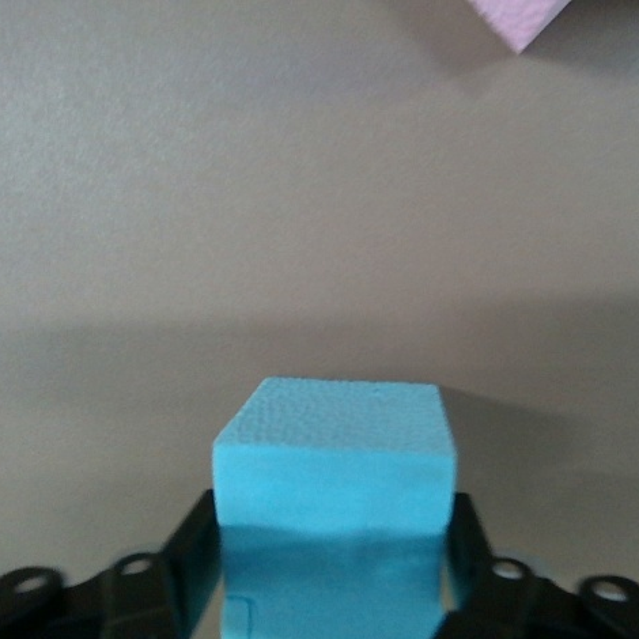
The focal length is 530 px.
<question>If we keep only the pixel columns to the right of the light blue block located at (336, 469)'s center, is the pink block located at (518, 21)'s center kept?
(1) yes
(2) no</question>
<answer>(1) yes</answer>
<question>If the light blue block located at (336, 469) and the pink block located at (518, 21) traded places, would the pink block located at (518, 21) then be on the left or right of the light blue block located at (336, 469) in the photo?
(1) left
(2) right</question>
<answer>(1) left</answer>
